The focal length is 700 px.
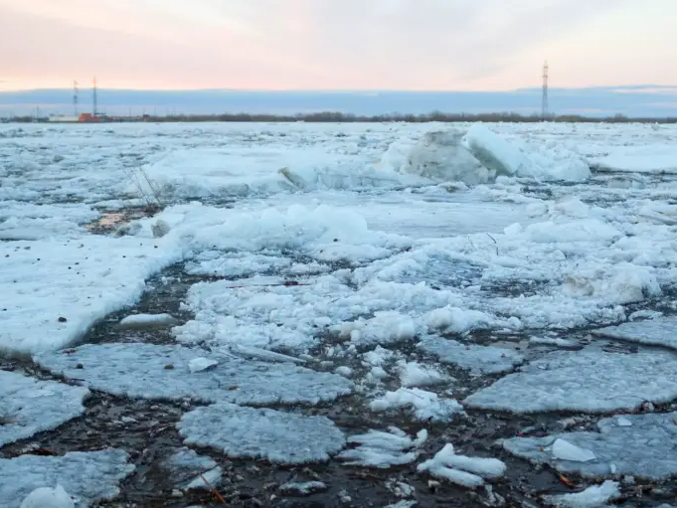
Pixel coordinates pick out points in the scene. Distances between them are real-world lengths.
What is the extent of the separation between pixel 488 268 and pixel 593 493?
345 centimetres

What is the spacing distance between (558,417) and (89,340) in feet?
8.23

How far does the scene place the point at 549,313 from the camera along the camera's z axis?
13.8ft

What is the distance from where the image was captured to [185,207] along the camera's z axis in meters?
9.03

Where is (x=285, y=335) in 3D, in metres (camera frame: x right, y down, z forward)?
(-0.29, 0.44, 3.84)

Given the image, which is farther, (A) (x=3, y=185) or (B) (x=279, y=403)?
(A) (x=3, y=185)

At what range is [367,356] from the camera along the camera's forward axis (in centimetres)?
352

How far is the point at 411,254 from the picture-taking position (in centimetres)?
580

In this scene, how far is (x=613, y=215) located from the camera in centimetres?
834

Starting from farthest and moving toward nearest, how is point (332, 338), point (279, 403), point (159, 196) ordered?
point (159, 196)
point (332, 338)
point (279, 403)

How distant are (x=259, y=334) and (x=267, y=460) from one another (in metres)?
1.46

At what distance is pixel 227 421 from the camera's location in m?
2.79

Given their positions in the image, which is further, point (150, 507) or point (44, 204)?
point (44, 204)

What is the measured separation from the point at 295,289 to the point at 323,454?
2.43m

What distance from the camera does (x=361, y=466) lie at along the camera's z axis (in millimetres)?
2396

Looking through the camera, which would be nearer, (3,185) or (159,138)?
(3,185)

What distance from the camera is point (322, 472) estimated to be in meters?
2.37

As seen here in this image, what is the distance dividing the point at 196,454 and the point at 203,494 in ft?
0.94

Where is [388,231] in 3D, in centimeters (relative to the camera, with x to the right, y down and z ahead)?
(53, -24, 747)

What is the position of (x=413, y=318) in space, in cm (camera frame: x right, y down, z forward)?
(44, 38, 411)

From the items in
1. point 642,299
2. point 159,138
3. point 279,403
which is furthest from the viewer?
point 159,138

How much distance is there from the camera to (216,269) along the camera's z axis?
557 cm

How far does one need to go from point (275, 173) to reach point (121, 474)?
10203 millimetres
